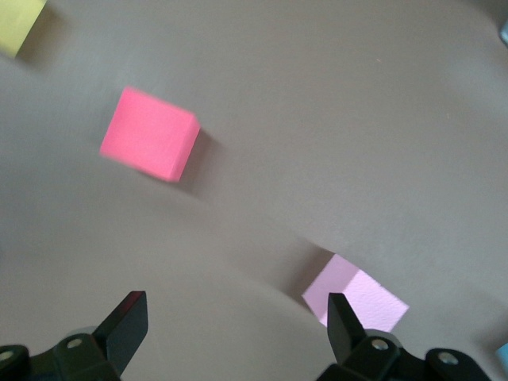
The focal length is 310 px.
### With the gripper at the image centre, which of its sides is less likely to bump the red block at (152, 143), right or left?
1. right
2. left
1

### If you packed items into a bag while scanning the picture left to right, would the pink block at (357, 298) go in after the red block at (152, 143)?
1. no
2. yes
2

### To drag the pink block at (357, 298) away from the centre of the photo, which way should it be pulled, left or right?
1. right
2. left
1

